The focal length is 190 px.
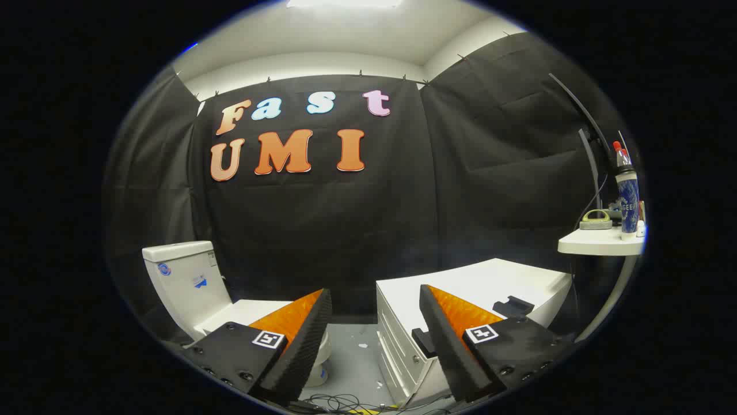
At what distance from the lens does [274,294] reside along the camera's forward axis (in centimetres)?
112.1

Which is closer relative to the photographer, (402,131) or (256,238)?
(256,238)

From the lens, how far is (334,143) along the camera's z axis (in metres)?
1.160

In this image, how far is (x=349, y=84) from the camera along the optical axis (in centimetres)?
116.6

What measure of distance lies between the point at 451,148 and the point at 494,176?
1.329 ft

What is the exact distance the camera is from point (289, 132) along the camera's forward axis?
1103mm

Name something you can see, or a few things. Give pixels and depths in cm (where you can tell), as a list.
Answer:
- grey floor (354, 357)
- white drawer cabinet (472, 288): 43.7 cm
- spray bottle (626, 193)
- white shelf (599, 245)

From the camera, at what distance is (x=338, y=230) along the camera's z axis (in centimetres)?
117.1

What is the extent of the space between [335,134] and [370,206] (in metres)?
0.617

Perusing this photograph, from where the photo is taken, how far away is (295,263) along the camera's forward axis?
44.53 inches

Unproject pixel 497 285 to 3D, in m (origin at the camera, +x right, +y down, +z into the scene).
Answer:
(0.352, 0.230, 0.418)

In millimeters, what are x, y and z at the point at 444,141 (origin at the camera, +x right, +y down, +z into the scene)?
(504, -604, 1189)

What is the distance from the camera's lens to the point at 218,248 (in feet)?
3.508

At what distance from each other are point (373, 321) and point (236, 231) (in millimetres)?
1190

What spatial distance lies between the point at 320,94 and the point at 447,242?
1.580 meters

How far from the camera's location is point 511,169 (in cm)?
77.2
